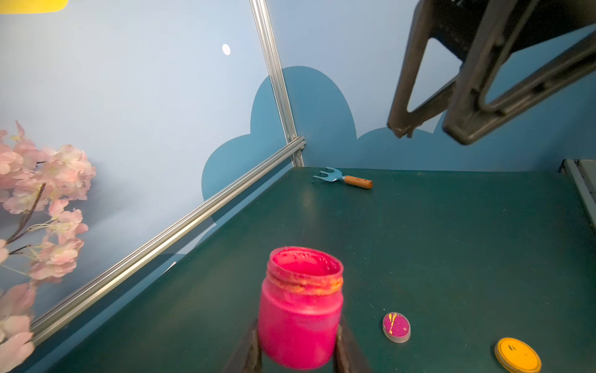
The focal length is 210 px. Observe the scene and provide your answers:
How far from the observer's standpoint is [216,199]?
1.835 ft

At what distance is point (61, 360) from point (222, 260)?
304mm

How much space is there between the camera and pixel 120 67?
1.335 ft

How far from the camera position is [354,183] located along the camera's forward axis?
57.5 cm

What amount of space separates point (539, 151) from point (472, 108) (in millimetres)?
550

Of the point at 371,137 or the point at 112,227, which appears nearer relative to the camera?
the point at 112,227

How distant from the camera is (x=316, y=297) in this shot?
0.224 feet

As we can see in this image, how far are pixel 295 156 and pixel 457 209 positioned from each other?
0.524m

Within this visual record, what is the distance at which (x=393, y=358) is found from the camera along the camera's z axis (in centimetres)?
25.3

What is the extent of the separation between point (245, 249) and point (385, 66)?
21.15 inches

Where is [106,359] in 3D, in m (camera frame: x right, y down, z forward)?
(-0.310, 0.240, 0.343)

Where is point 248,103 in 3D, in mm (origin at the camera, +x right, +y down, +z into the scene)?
(-138, -284, 635)

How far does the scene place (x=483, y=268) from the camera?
1.036ft

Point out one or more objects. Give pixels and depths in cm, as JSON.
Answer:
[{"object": "small round pink paint jar", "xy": [301, 309], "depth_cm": 6.7}]

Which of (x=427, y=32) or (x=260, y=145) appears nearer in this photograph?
(x=427, y=32)

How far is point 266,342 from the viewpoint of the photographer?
7.3cm

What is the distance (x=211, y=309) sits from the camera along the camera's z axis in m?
0.374

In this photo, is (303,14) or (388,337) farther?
(303,14)
